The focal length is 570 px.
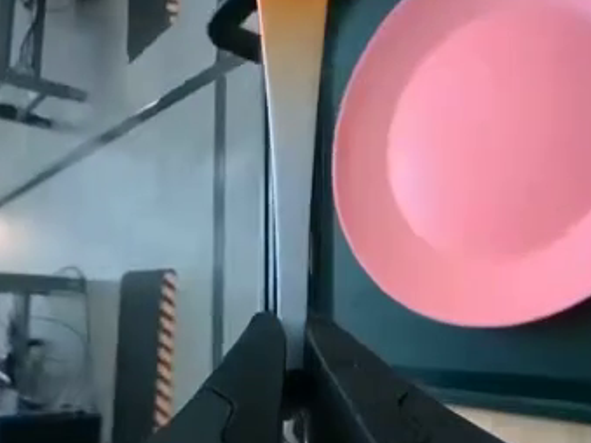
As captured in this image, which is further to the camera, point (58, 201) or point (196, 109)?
point (58, 201)

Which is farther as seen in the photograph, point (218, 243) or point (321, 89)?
point (218, 243)

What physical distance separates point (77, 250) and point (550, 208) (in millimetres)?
3192

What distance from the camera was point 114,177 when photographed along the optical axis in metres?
2.953

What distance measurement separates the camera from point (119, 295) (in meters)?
2.741

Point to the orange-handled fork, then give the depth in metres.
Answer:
[288,30], 0.099 metres

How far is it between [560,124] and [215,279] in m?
1.909

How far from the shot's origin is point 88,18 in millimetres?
3499

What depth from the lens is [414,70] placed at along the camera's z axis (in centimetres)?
44.0

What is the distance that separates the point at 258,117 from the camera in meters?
2.105

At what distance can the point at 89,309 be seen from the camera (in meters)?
2.986

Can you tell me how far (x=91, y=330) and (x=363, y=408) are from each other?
3126 millimetres

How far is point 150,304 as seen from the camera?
2.510 m

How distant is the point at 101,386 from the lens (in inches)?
109.03

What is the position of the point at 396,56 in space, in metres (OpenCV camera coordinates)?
(0.076, -0.126, 0.445)

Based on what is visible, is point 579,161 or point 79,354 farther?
point 79,354

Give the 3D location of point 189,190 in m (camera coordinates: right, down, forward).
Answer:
(-0.460, -0.129, 2.397)

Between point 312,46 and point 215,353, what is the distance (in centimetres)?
212.0
